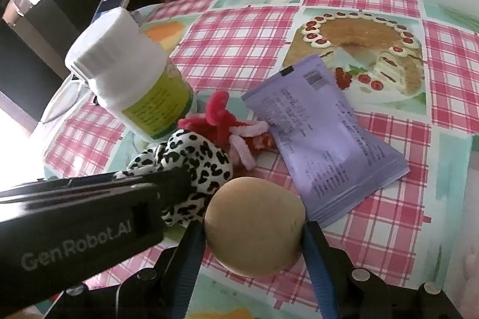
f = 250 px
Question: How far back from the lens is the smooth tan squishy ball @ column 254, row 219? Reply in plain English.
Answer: The smooth tan squishy ball @ column 254, row 219 has a depth from the camera of 11 centimetres.

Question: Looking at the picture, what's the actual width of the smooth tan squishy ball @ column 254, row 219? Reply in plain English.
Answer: The real-world width of the smooth tan squishy ball @ column 254, row 219 is close to 5 centimetres.

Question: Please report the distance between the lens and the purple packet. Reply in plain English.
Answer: The image puts the purple packet at a depth of 12 centimetres.

